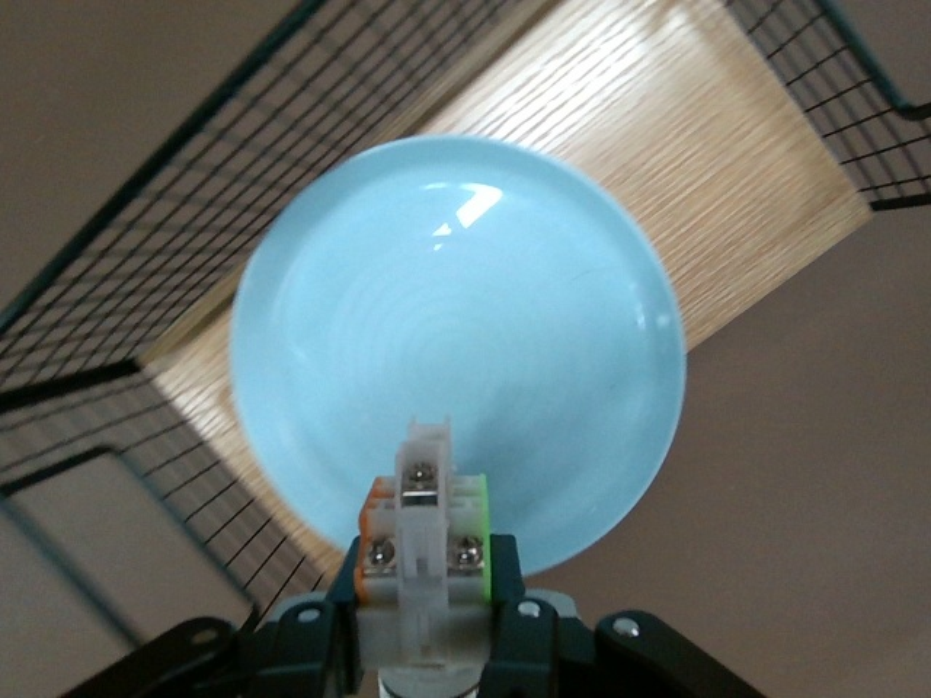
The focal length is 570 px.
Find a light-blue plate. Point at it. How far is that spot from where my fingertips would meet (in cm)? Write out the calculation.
Where the fingertips would meet: pixel (434, 568), depth ≈ 16.4 cm
Light-blue plate: pixel (466, 327), depth ≈ 22.7 cm
Ahead = object depth - fingertip depth = 22.7 - 16.4 = 6.3 cm
Right of the fingertips ≈ 0.9 cm
Down from the fingertips ≈ -7.3 cm
Distance = √(ahead² + right² + down²) = √(6.3² + 0.9² + (-7.3)²) = 9.7 cm
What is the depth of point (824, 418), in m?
0.398
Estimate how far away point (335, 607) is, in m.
0.120
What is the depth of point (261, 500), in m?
0.261
